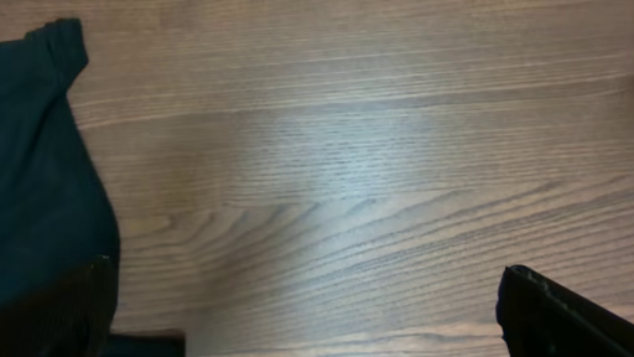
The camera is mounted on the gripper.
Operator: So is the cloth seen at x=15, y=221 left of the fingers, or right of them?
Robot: Left, that's it.
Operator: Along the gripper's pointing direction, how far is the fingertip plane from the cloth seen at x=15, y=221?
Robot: Something like 19.9 cm.
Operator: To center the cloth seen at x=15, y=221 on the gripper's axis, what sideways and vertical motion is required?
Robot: Go 24.8 cm left and 14.0 cm down.
